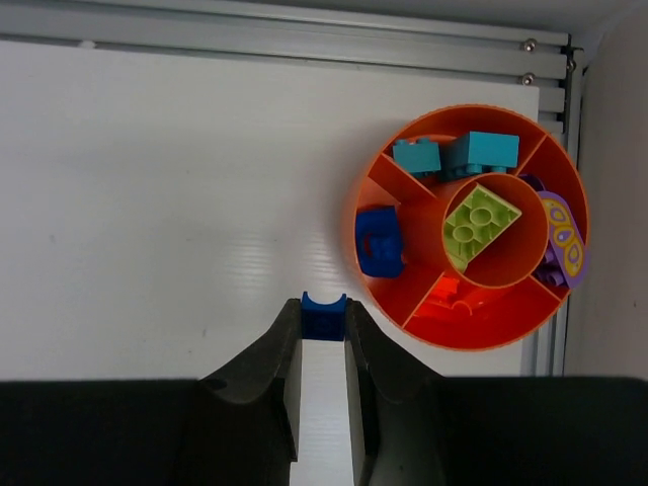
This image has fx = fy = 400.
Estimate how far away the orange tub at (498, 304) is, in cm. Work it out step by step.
Real span: about 14.6 cm
Edge pixels: (385, 313), (556, 142)
Apparent span = sqrt((556 - 385)^2 + (313 - 142)^2) = 242 px
Depth = focal length * real span / apparent span = 400 * 14.6 / 242 = 24.1 cm
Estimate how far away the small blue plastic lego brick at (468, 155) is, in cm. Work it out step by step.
Real span: about 4.7 cm
Edge pixels: (442, 155), (517, 155)
Apparent span = 517 - 442 = 75 px
Depth = focal length * real span / apparent span = 400 * 4.7 / 75 = 25.1 cm
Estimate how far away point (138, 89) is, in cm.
29.8
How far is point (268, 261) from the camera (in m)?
0.32
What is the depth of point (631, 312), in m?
0.32
